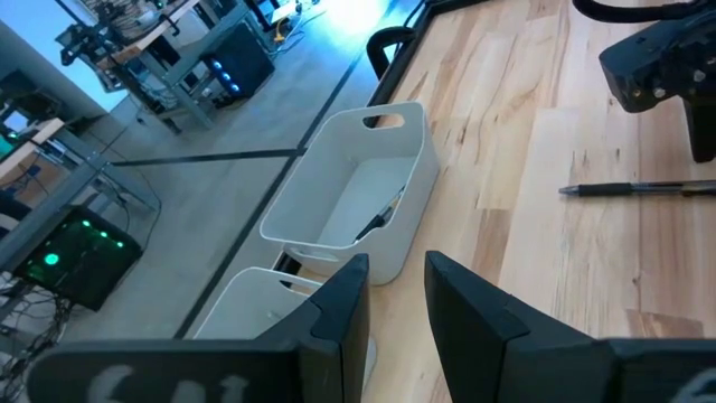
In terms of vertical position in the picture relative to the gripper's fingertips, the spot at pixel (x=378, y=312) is further down.
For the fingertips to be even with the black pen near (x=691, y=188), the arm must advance 17.9 cm.
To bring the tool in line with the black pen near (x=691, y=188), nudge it right.
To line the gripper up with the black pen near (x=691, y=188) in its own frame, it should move 25.4 cm to the right and 3.0 cm down.
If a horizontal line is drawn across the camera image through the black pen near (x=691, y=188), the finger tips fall below it.
